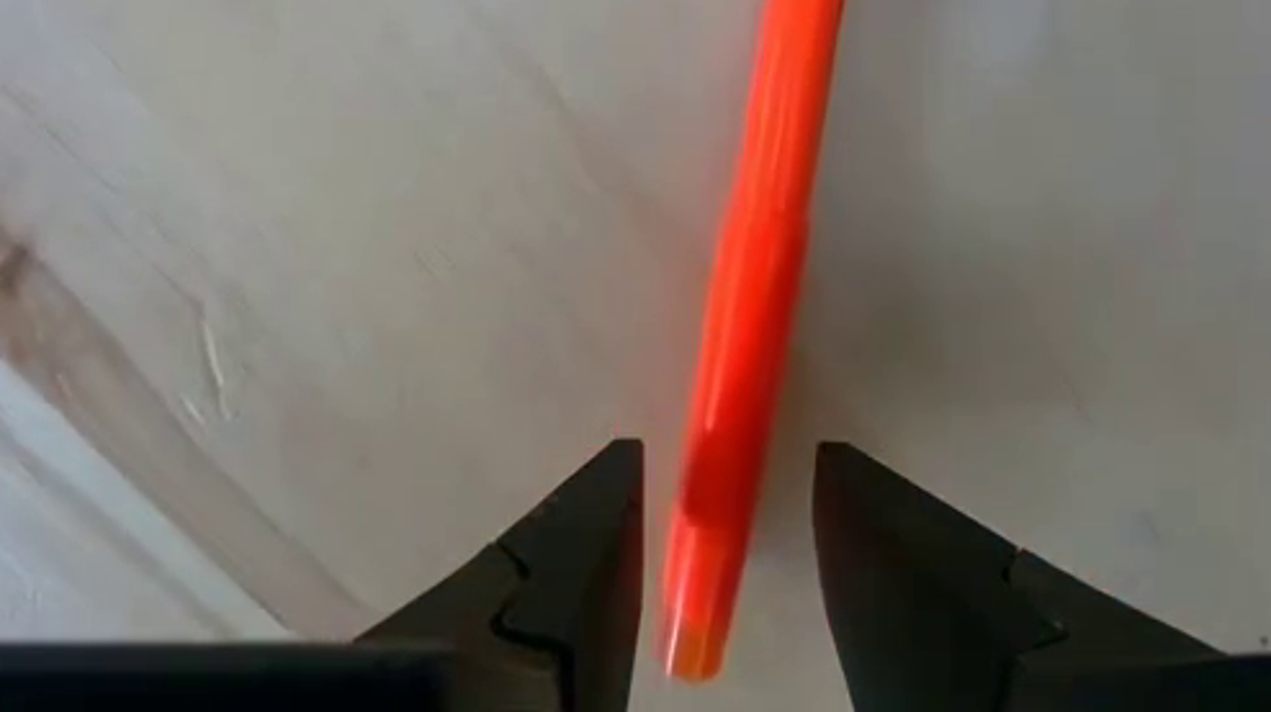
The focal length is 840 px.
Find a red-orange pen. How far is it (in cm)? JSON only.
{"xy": [768, 219], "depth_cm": 10.6}
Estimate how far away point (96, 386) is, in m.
0.12
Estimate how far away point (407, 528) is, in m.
0.13
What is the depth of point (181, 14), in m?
0.12
